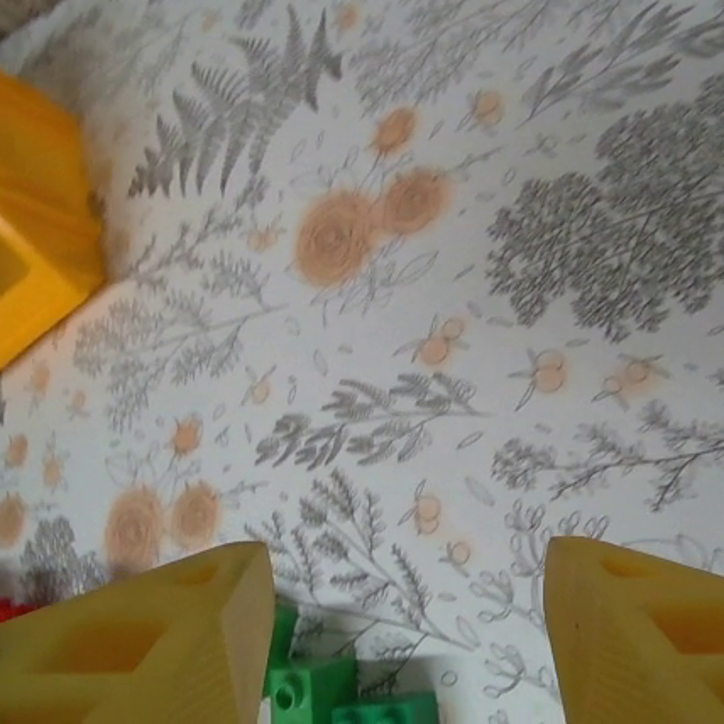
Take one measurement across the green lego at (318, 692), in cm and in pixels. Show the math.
Real size ~ 3.1 cm
Opposite edges: (271, 698), (355, 688)
Apparent size = sqrt((355 - 271)**2 + (698 - 688)**2) = 85 px
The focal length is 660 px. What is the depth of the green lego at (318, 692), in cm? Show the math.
Depth = focal length * real size / apparent size = 660 * 3.1 / 85 = 24.1 cm
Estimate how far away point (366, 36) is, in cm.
32.6
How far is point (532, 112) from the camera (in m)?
0.27
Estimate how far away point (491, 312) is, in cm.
25.5
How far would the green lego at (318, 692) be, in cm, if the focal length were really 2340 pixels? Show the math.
Depth = focal length * real size / apparent size = 2340 * 3.1 / 85 = 85.3 cm
